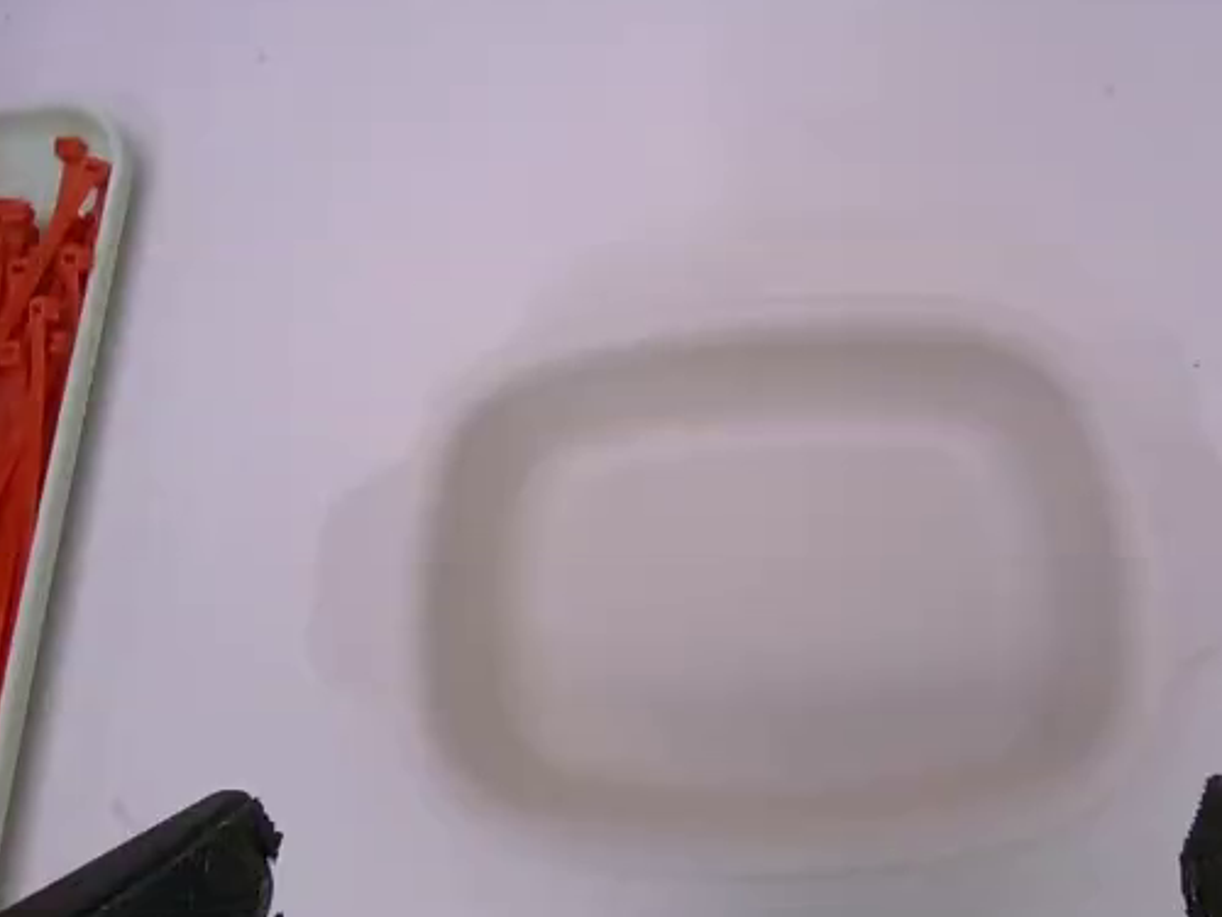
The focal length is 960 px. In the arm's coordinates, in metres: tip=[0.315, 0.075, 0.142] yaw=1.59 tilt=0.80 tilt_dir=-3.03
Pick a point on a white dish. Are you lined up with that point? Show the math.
White dish: at (790, 595)
Spot straight below the gripper: (790, 835)
Offset right in the image: about 0.000 m
Offset up in the image: about 0.065 m
Image right, in the arm's axes = (cos(yaw), sin(yaw)) = (cos(1.59), sin(1.59)) = (-0.019, 1.000)
Image up, in the arm's axes = (-sin(yaw), cos(yaw)) = (-1.000, -0.019)
Move = offset right * image right + offset up * image up = 0.000 * (-0.019, 1.000) + 0.065 * (-1.000, -0.019) = (-0.065, -0.001) m
New position = tip + move = (0.315, 0.075) + (-0.065, -0.001) = (0.250, 0.074) m
Length of the move = sqrt((-0.065)^2 + (-0.001)^2) = 0.065 m
Lined up (within 0.02 m)? 0.065 >= 0.02, so no
